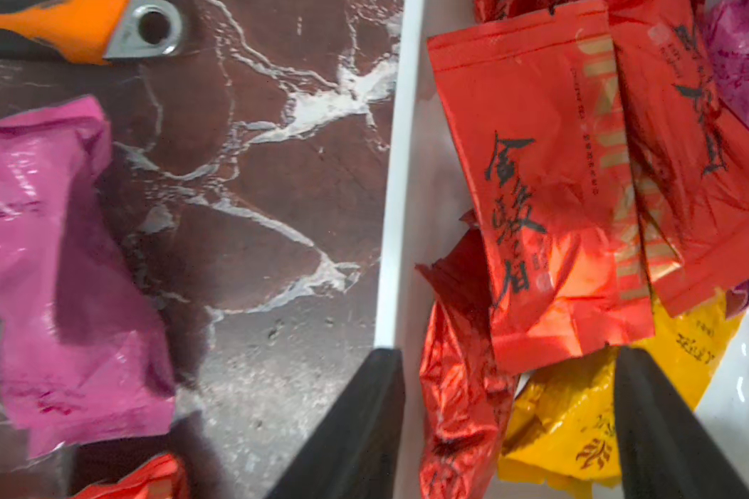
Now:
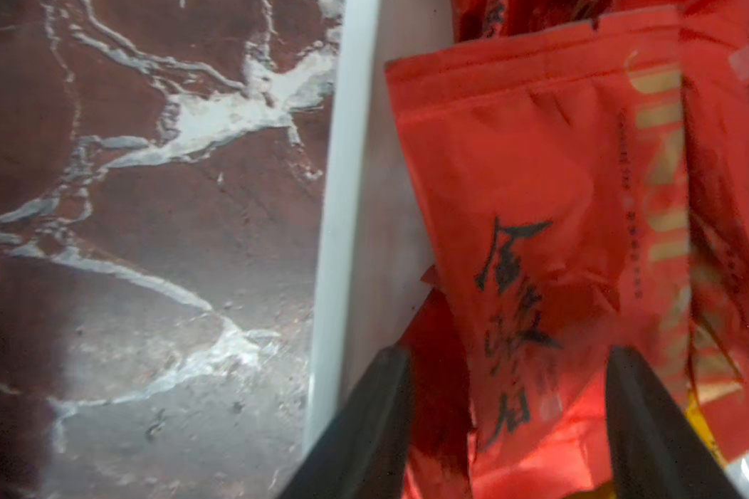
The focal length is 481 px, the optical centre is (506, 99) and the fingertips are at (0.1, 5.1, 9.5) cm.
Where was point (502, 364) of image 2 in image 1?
[506, 238]
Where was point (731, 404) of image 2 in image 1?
[675, 280]
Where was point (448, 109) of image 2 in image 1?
[465, 66]
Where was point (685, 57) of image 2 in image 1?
[616, 31]
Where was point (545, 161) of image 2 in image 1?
[524, 99]
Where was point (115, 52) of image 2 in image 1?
[257, 65]
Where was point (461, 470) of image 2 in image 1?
[484, 333]
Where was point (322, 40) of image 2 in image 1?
[389, 52]
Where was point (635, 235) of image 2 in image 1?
[590, 149]
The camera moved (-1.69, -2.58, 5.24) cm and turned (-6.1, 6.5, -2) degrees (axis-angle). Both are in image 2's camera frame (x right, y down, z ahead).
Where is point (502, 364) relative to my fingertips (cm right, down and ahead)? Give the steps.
Match in image 1: (506, 238)
Lens distortion: small
With the camera's turn undone = (506, 238) rotated by (6.1, -6.5, 2) degrees = (448, 184)
Disparity in y = 184 - 364 = -180 px
Pixels from centre = 184 - 99 = 85 px
Depth = (focal length × move down - pixels from centre × move ahead) / disparity = (481 × (-2.58) - 85 × 5.24) / (-180) = (-1240.98 - 445.4) / (-180) = -1686.38 / (-180) = 9.4 cm
Right of the camera ≈ -0.1 cm
Down from the camera ≈ 4.8 cm
Offset = (right, down, depth) - fingertips = (-0.1, 4.8, 9.4) - (0.1, 5.1, 9.5) = (-0.2, -0.3, -0.1) cm
Between the fingers? yes
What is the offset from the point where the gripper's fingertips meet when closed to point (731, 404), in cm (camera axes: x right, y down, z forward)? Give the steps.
Match in image 1: (675, 280)
Lens distortion: small
With the camera's turn undone = (675, 280) rotated by (6.1, -6.5, 2) degrees = (606, 223)
Disparity in y = 223 - 404 = -181 px
Pixels from centre = 223 - 99 = 124 px
Depth = (focal length × move down - pixels from centre × move ahead) / disparity = (481 × (-2.58) - 124 × 5.24) / (-181) = (-1240.98 - 649.76) / (-181) = -1890.74 / (-181) = 10.4 cm
Right of the camera ≈ 4.9 cm
Down from the camera ≈ 6.2 cm
Offset = (right, down, depth) - fingertips = (4.9, 6.2, 10.4) - (0.1, 5.1, 9.5) = (4.8, 1.1, 0.9) cm
Between the fingers? maybe
